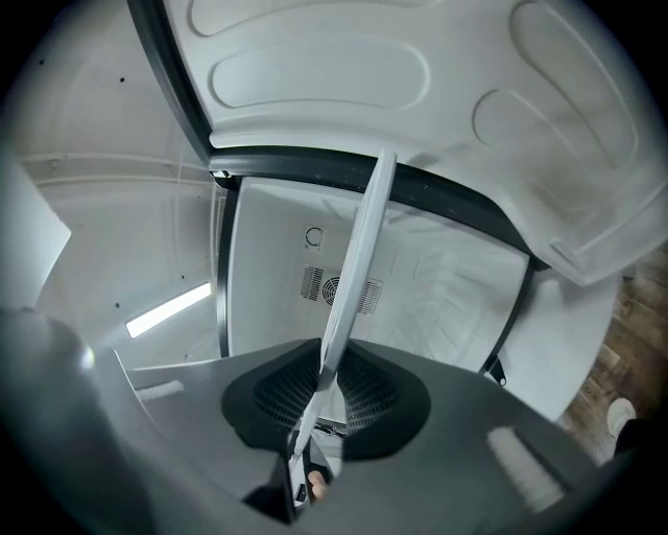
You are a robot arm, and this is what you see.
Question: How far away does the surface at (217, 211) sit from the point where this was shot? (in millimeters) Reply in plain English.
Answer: From the lens, the surface at (217, 211) is about 1976 millimeters away.

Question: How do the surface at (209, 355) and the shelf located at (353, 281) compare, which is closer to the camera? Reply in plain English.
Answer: In the depth comparison of the surface at (209, 355) and the shelf located at (353, 281), the closer one is the shelf located at (353, 281).

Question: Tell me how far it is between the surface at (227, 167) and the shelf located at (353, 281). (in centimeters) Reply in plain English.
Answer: Going straight from the surface at (227, 167) to the shelf located at (353, 281) covers 16.3 centimeters.

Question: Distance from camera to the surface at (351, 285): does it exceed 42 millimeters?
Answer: Yes

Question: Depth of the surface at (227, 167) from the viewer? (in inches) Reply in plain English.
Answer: The camera is separated from the surface at (227, 167) by 5.0 inches.

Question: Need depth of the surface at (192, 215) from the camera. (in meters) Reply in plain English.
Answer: Seen from the camera, the surface at (192, 215) lies at a depth of 1.903 meters.

